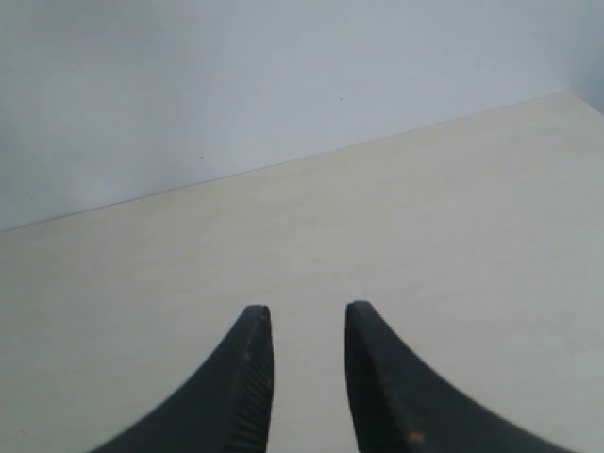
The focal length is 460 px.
> Guess how far the surface at <269, 209> is from the lens.
1: 102.1 cm
2: 37.7 cm
3: 62.1 cm
4: 22.9 cm
3
> How far back from the lens is the surface at <209, 407>?
1: 7.3 cm
2: 3.5 cm
1
> Is the surface at <498, 254> more remote from the camera than the surface at <496, 82>?
1: No
2: Yes
1
> Need to know if the surface at <34, 140> is further from the camera than the surface at <478, 416>.
1: Yes
2: No
1
> How far is the surface at <496, 82> to the surface at <209, 407>?
1: 119.0 cm
2: 213.3 cm
3: 66.4 cm
3
